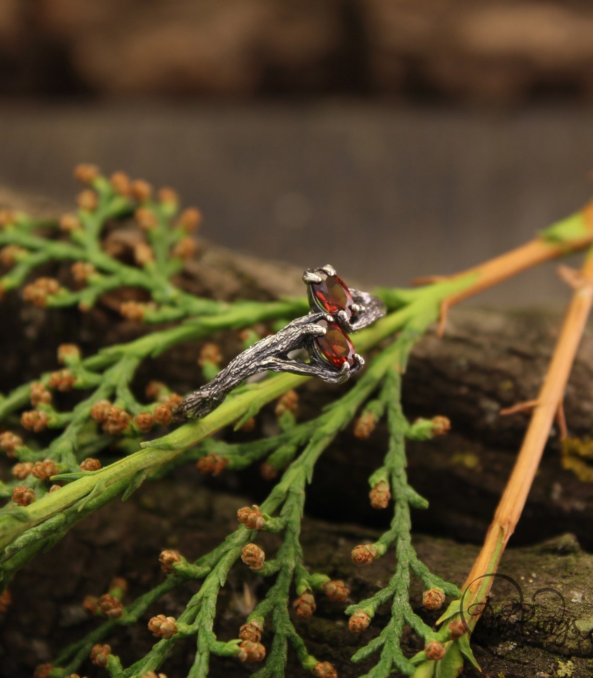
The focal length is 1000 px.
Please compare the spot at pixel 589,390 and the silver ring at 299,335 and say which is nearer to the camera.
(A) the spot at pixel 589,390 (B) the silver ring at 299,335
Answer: B
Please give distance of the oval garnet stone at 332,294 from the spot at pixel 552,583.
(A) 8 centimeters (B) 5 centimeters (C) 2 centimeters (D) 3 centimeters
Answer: D
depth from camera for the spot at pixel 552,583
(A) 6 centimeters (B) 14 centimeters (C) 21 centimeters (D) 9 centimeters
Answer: D
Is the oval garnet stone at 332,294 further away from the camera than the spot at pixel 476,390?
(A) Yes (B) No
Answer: B
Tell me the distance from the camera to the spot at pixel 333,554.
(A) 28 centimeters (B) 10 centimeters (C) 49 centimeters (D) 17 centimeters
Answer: B
